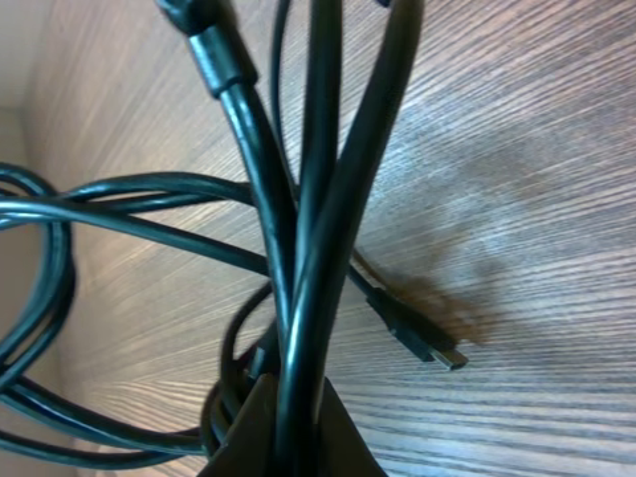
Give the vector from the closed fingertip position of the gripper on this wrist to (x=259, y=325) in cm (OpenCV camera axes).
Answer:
(-3.4, 2.2, 18.7)

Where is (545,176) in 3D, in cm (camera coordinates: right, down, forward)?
(8.1, -2.2, 15.8)

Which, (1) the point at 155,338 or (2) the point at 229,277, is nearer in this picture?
(2) the point at 229,277

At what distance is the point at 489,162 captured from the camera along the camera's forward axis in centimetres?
17.1

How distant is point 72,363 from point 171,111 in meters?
0.483

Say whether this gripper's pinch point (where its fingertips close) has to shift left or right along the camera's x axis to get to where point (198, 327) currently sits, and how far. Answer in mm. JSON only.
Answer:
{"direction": "left", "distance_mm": 93}

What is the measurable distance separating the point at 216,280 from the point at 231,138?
10.5 centimetres

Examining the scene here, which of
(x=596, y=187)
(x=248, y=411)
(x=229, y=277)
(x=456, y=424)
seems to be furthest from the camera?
(x=229, y=277)

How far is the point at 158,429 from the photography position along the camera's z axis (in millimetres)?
423

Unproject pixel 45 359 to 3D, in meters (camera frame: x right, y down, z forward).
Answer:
(-0.450, 0.200, 0.683)

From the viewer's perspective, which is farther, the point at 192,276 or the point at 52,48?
the point at 52,48

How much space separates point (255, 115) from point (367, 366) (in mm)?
180

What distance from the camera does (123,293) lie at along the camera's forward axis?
0.456 meters

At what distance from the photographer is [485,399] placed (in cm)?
18.1

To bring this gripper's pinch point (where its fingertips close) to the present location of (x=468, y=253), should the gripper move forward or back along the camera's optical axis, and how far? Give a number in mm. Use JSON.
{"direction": "forward", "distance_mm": 85}

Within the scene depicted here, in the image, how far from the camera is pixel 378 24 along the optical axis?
201 millimetres

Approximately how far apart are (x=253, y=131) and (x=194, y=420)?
35.7 cm

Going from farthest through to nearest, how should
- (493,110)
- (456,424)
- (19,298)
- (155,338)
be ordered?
1. (19,298)
2. (155,338)
3. (456,424)
4. (493,110)

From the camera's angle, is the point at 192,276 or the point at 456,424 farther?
the point at 192,276

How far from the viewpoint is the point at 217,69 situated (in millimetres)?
68

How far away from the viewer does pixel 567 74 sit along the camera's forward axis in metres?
0.150

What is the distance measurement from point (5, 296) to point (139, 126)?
0.485 meters

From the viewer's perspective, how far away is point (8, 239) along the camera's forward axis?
690 mm

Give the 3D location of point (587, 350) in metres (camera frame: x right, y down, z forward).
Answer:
(0.094, 0.039, 0.153)

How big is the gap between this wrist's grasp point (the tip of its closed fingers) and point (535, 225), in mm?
115

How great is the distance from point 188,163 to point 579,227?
0.270 m

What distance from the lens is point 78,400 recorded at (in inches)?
24.70
